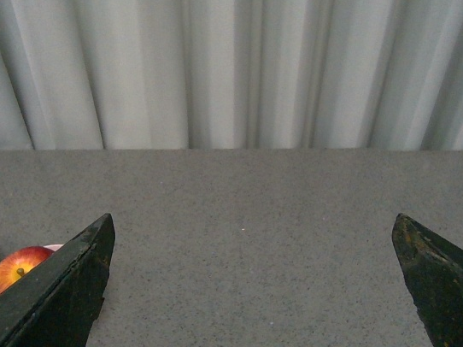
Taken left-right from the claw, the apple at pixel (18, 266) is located 21.0 centimetres to the left.
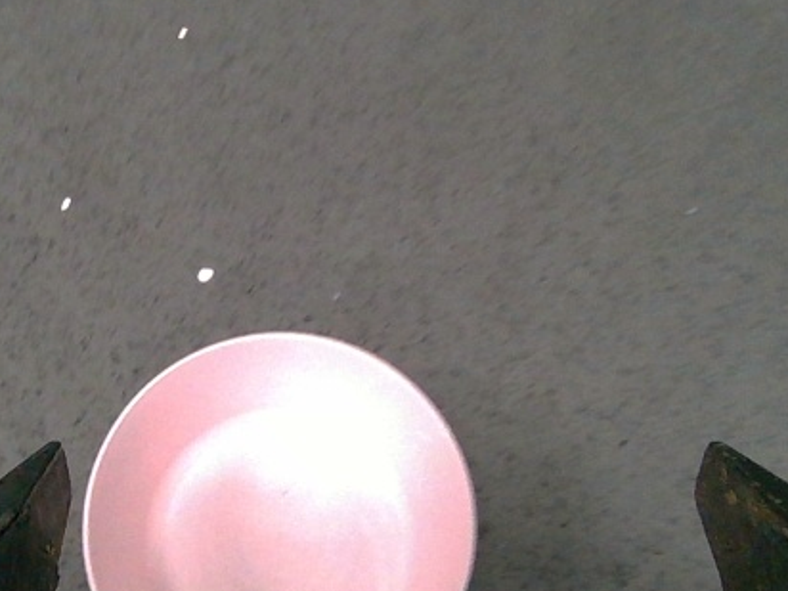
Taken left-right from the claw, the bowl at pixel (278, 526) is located 1.9 centimetres to the left.
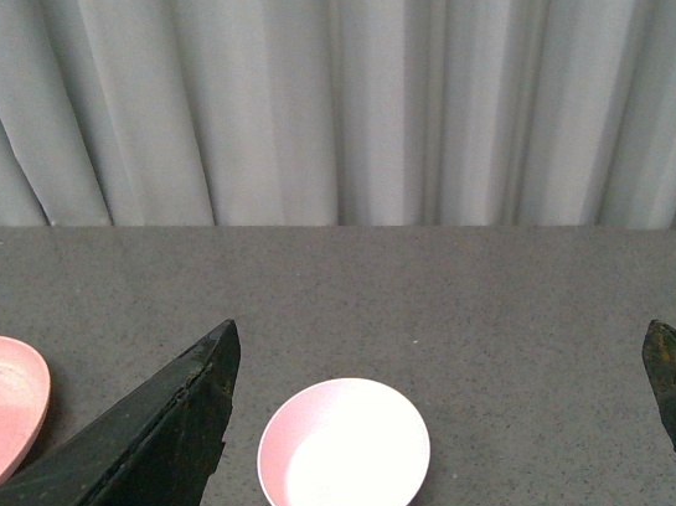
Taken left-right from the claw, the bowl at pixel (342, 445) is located 4.8 centimetres to the left.
